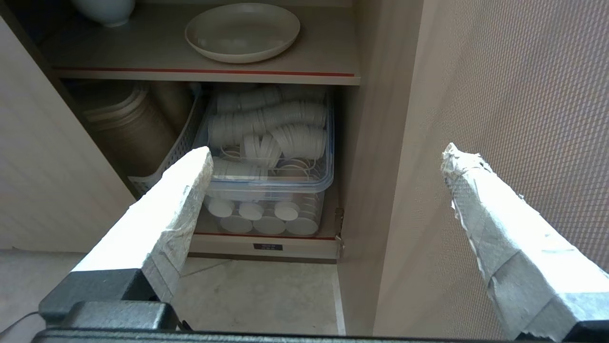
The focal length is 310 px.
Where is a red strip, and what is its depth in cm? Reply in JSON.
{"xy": [176, 70], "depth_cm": 50.7}
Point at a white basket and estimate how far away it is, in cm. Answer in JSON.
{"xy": [142, 182], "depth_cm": 64.2}
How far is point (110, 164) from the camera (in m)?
0.502
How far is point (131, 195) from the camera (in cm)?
56.9
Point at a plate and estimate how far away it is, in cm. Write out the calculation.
Pixel: (240, 32)
Endpoints: (185, 35), (298, 31)
Span in pixels = √((298 − 185)² + (35 − 31)²) = 113 px
True span ≈ 20.4 cm
Depth = focal length × true span ÷ span in pixels = 310 × 20.4 ÷ 113 = 56.0 cm
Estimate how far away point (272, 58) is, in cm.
52.4
